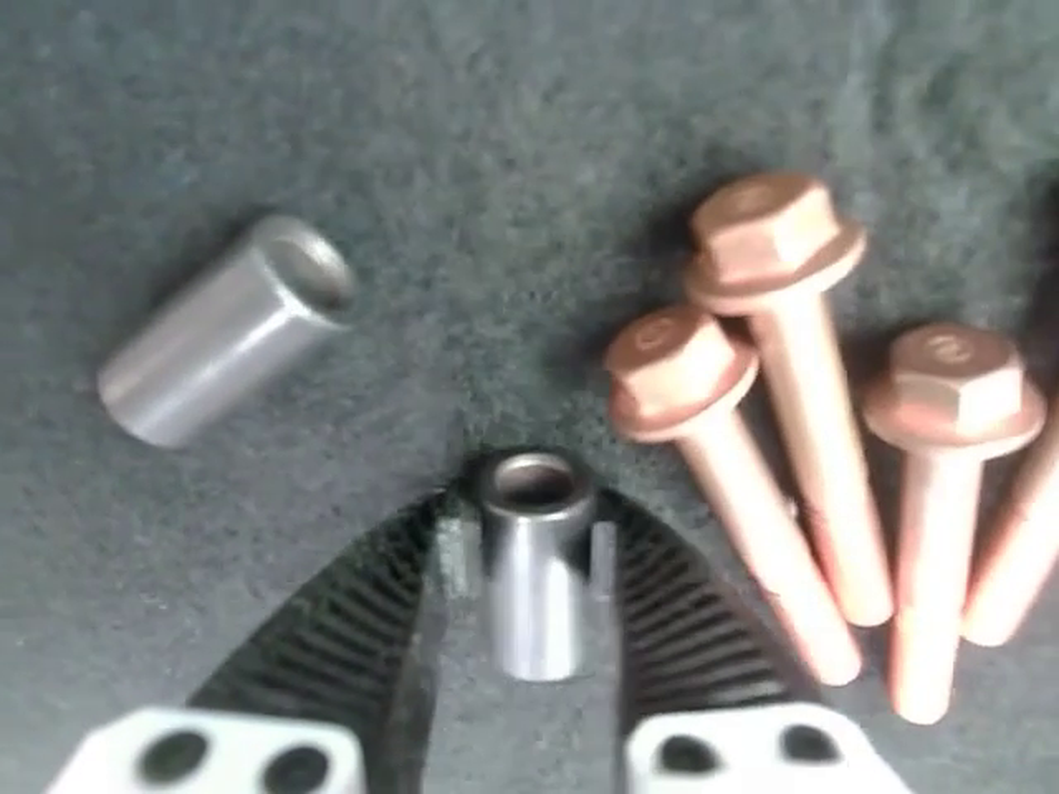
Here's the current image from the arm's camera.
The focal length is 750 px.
Question: How wide does the loose sleeve at x=224, y=331 measure? Report lengths in centimeters. Reply in plain English.
Answer: The breadth of the loose sleeve at x=224, y=331 is about 1.9 centimetres.

Question: What's the biggest dimension of the loose sleeve at x=224, y=331? Report lengths in centimeters. Reply in plain English.
Answer: Judging from the image, the loose sleeve at x=224, y=331 is about 4.8 centimetres long.

Question: Camera distance of the copper bolts at x=776, y=240? Report lengths in centimeters. Reply in plain English.
Answer: Relative to the camera, the copper bolts at x=776, y=240 sits at a depth of 10.6 centimetres.

